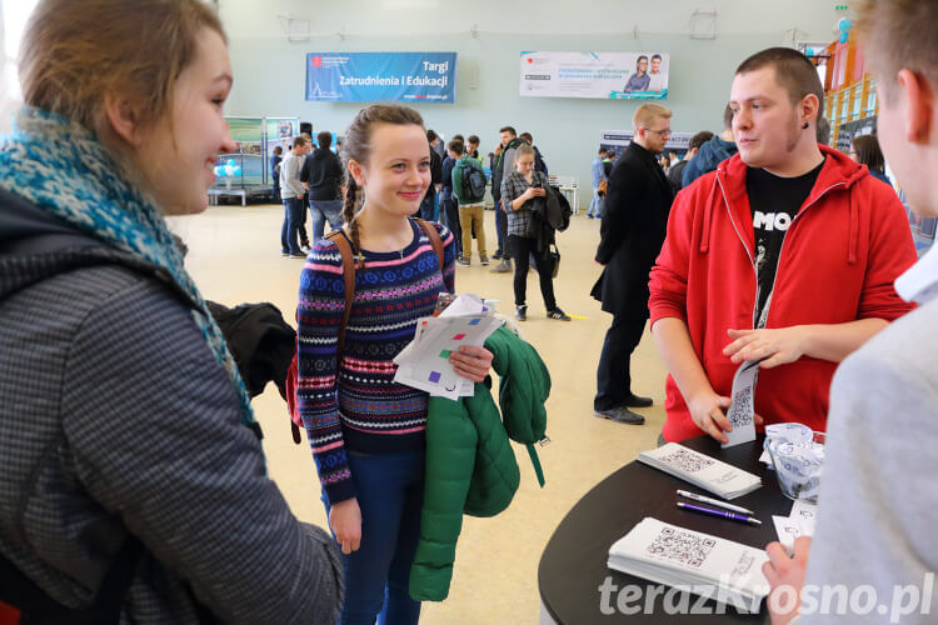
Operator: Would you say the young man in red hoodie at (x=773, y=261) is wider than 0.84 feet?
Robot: Yes.
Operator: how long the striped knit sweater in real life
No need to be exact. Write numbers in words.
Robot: Two feet.
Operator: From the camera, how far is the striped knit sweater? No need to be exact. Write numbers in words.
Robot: Six feet.
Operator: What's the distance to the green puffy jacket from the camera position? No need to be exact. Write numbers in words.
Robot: Six feet.
